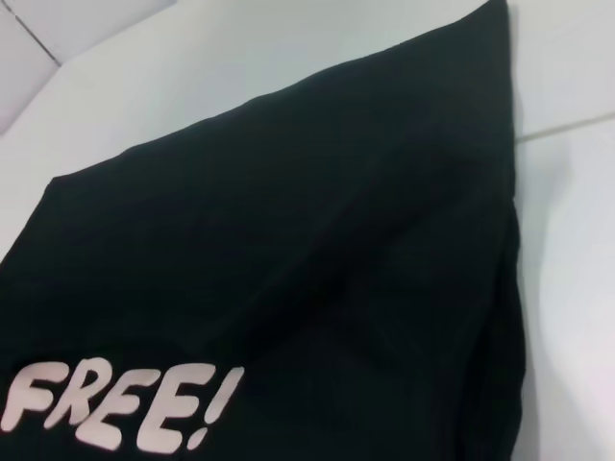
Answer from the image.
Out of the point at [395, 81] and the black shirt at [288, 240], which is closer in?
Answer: the black shirt at [288, 240]
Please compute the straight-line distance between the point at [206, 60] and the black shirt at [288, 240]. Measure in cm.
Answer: 43.7 cm
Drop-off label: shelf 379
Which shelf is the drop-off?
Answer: The drop-off is shelf 379.
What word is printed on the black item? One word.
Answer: Free
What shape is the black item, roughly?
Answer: It is roughly four-sided, with uneven edges.
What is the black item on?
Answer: The black item is on a white surface with thin lines.
